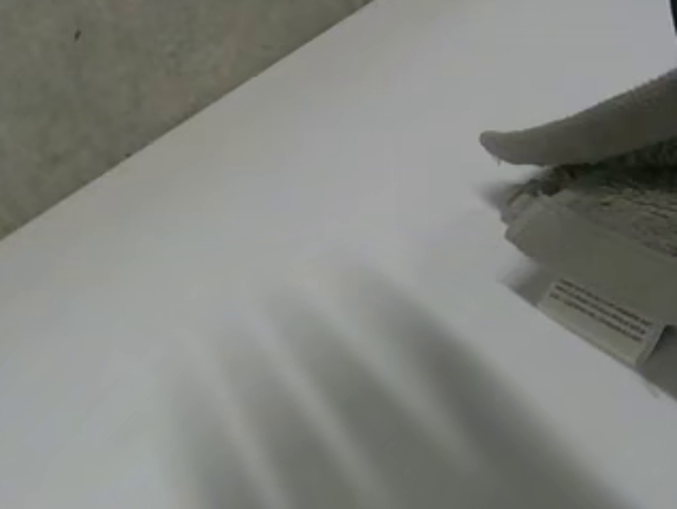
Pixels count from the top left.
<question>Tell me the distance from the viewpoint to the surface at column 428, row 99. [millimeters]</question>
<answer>I'd estimate 449 mm.</answer>
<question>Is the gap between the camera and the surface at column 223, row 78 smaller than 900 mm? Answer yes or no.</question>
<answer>yes</answer>
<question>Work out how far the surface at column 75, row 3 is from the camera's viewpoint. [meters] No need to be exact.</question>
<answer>0.62 m or so.</answer>
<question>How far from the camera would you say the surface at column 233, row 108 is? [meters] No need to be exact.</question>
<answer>Somewhere near 0.63 m.</answer>
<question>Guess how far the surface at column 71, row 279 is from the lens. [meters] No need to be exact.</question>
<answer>0.50 m or so.</answer>
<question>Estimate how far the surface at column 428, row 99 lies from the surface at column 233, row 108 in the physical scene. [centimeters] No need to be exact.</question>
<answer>approx 22 cm</answer>
